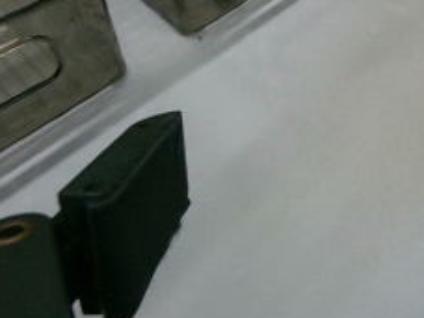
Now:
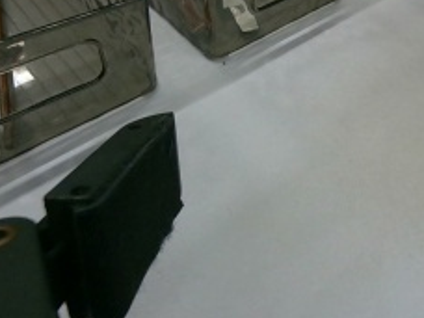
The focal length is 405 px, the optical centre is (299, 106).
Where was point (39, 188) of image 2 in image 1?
[6, 201]
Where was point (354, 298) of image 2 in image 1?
[352, 295]
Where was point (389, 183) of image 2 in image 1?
[385, 165]
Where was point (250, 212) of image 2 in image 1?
[238, 210]
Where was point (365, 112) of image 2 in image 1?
[357, 86]
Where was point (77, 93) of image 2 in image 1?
[33, 94]
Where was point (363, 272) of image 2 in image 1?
[361, 266]
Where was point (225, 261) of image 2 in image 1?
[216, 266]
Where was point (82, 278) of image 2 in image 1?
on the gripper
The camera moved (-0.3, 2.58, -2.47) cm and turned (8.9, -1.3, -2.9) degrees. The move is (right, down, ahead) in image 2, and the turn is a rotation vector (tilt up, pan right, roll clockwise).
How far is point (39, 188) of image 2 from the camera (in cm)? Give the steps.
Match in image 1: (6, 201)
Lens distortion: small
Without the rotation = (6, 201) rotated by (-8.9, 1.3, 2.9) degrees = (0, 253)
Disparity in y = 253 - 188 = 65 px
Pixels from centre = 253 - 106 = 147 px
Depth = (focal length × move down - pixels from centre × move ahead) / disparity = (405 × 2.58 - 147 × (-2.47)) / 65 = (1044.9 - (-363.09)) / 65 = 1407.99 / 65 = 21.7 cm
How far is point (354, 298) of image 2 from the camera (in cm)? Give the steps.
Match in image 1: (352, 295)
Lens distortion: small
Without the rotation = (352, 295) rotated by (-8.9, 1.3, 2.9) degrees = (354, 382)
Disparity in y = 382 - 298 = 84 px
Pixels from centre = 382 - 106 = 276 px
Depth = (focal length × move down - pixels from centre × move ahead) / disparity = (405 × 2.58 - 276 × (-2.47)) / 84 = (1044.9 - (-681.72)) / 84 = 1726.62 / 84 = 20.6 cm
